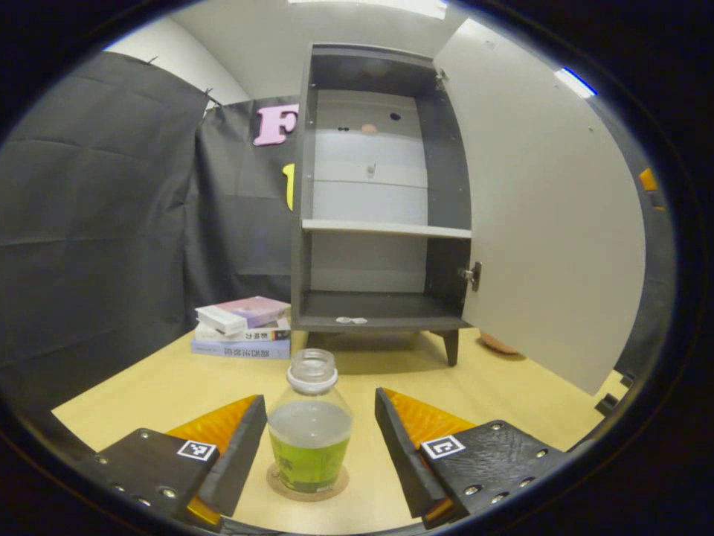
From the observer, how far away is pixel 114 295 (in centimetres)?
48.5

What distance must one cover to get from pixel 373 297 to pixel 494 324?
35.6 cm

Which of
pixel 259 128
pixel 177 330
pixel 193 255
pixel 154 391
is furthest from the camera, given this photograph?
pixel 259 128

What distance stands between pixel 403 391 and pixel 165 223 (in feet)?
3.643

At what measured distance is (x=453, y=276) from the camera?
559 millimetres

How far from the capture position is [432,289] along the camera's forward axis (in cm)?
68.9

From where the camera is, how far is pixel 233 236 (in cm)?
93.8

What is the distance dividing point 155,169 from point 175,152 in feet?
0.630

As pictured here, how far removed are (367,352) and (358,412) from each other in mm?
240

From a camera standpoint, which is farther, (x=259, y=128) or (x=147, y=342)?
(x=259, y=128)

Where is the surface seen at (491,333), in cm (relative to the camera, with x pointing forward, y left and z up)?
(37.7, -25.9, -13.4)

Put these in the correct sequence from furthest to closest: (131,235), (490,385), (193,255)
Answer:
(193,255) → (131,235) → (490,385)

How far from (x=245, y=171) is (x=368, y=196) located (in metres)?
0.700

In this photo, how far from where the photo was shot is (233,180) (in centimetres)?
94.6

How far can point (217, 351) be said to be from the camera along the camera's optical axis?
18.33 inches

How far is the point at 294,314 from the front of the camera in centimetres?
42.2

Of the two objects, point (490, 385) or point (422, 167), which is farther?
point (422, 167)

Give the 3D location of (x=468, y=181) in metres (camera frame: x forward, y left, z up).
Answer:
(0.469, -0.267, 0.222)

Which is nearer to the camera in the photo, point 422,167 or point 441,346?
point 441,346

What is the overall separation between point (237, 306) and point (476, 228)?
64.6 centimetres

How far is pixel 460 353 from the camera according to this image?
0.566 m

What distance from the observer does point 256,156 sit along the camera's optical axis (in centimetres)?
100.1

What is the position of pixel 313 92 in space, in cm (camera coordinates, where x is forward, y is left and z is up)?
(49.5, 9.2, 58.2)
